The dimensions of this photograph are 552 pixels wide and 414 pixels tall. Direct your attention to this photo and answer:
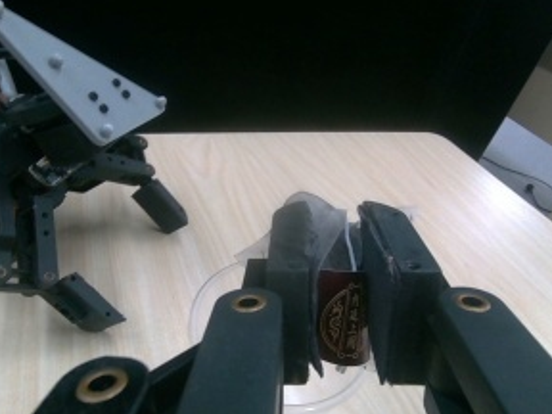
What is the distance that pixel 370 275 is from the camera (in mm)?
87

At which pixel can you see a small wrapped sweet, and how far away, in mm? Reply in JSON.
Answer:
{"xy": [342, 313], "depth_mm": 89}

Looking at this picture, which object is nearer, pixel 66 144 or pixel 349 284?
pixel 349 284

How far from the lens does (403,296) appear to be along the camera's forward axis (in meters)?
0.073

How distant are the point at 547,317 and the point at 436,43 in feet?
2.749

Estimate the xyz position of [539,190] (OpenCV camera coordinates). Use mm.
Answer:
(1195, -74, 1821)

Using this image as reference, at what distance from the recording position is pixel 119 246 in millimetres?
305

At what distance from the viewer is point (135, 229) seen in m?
0.320

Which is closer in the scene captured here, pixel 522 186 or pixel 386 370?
pixel 386 370

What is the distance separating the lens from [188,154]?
0.408m

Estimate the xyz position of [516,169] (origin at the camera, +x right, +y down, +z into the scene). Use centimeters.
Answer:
(115.8, -18.0, 194.1)

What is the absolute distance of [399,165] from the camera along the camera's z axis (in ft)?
1.534

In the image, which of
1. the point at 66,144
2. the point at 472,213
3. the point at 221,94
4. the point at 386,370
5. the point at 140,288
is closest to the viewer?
the point at 386,370

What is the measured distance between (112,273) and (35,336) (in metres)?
0.060

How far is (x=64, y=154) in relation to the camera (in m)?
0.226

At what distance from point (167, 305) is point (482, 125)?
49.05 inches

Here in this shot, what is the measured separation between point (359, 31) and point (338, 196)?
0.616 metres

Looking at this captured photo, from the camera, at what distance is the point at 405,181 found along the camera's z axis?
1.451 ft
